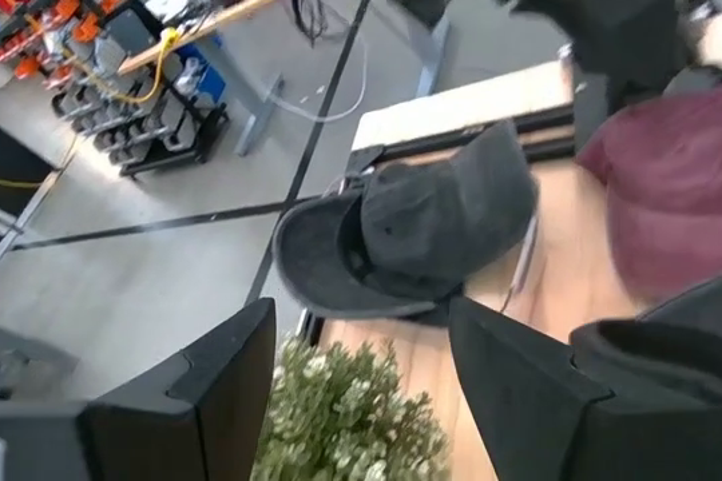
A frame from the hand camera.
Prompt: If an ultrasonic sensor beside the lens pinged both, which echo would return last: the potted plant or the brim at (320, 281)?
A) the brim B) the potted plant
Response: A

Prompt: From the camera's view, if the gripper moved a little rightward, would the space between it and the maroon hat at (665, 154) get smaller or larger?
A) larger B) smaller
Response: B

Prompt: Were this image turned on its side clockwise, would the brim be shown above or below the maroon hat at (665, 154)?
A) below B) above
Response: B

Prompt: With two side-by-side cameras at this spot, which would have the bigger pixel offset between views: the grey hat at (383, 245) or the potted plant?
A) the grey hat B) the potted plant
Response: B

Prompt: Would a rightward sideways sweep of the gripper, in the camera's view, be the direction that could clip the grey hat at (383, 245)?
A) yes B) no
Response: A

